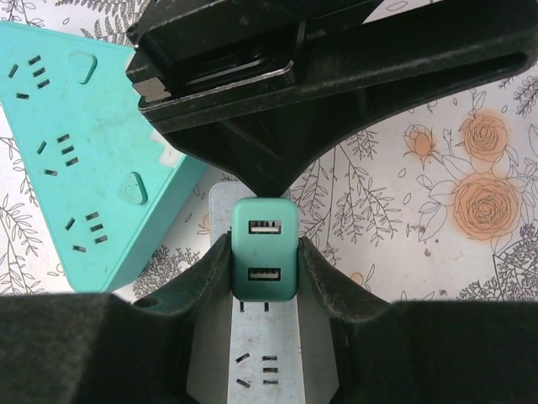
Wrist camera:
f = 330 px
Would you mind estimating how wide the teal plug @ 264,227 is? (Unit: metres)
0.025 metres, roughly.
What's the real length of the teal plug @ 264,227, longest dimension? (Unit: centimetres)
Best guess, 3.9 centimetres.
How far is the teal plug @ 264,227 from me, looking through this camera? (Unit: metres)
It's about 0.126 metres away.
